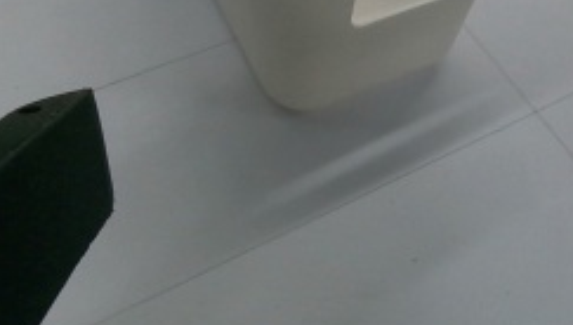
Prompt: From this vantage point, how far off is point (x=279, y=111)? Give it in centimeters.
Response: Roughly 21.4 centimeters.

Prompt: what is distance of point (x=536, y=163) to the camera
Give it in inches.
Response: Roughly 7.9 inches.

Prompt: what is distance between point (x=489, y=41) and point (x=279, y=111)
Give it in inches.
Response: Roughly 4.1 inches.

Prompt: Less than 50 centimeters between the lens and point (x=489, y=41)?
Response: Yes.

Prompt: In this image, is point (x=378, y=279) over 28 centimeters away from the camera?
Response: No.

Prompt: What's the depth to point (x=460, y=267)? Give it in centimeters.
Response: Roughly 18.2 centimeters.

